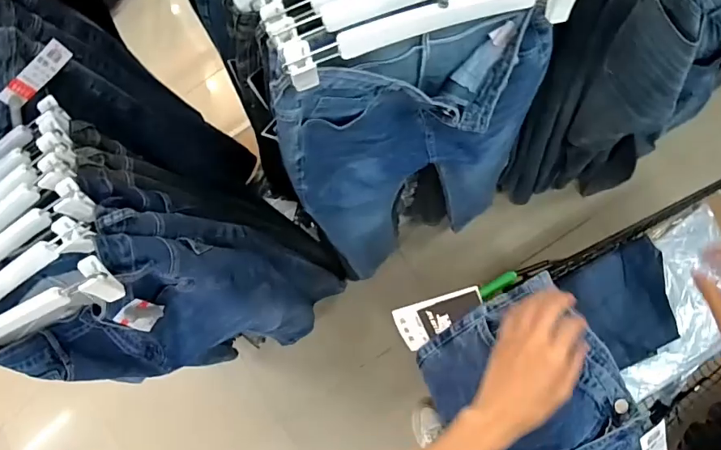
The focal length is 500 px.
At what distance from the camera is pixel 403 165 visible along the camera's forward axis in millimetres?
780

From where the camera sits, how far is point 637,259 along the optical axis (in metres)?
0.976

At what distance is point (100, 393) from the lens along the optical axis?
5.628 feet

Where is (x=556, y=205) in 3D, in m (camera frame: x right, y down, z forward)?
(0.660, -0.082, 1.600)

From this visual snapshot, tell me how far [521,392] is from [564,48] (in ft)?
2.287

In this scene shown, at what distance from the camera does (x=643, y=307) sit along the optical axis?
952 mm

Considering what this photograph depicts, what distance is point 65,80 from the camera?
0.513m

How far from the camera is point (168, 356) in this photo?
29.22 inches

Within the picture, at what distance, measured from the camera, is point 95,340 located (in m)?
0.639

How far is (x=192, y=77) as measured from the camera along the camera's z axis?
1.832m

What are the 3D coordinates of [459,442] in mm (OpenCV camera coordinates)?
(91, 202, 425)

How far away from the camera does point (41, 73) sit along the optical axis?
455mm

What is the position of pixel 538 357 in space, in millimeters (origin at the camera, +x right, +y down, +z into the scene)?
(165, 120, 428)
